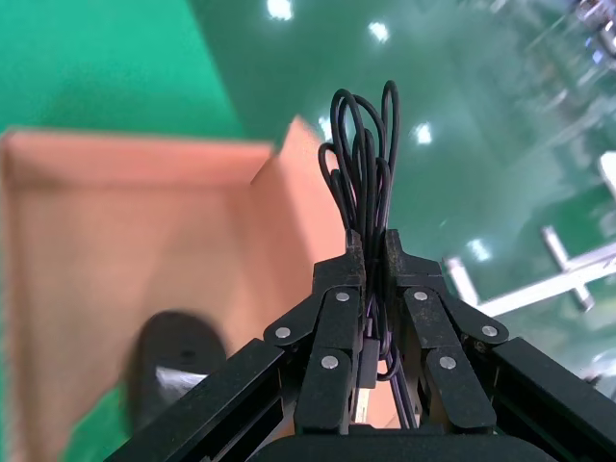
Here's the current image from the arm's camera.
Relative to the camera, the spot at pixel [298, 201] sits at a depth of 14.5 inches.
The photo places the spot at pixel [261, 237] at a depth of 15.0 inches.
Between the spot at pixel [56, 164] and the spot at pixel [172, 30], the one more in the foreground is the spot at pixel [56, 164].
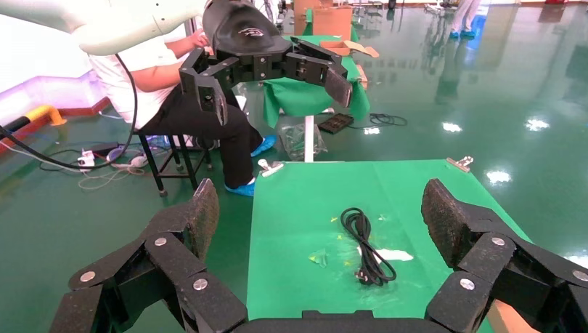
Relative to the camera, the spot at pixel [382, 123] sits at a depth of 115.4 inches.
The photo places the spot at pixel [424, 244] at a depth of 26.0 inches.
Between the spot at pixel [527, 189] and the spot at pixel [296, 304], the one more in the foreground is the spot at pixel [296, 304].
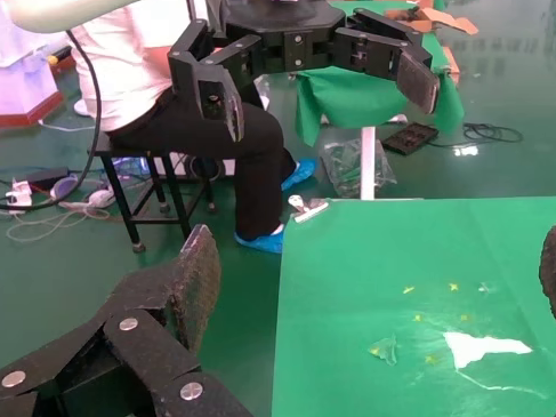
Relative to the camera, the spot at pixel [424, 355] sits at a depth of 24.2 inches.
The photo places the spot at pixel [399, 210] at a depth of 34.4 inches.
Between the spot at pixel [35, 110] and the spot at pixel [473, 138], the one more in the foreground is the spot at pixel [473, 138].
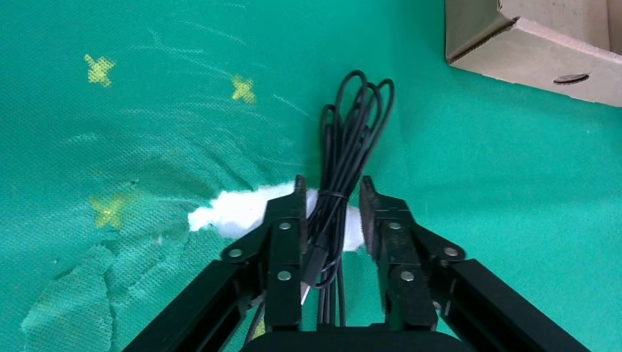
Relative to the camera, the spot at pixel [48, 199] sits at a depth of 5.0 inches.
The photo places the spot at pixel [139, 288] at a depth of 5.3 inches.
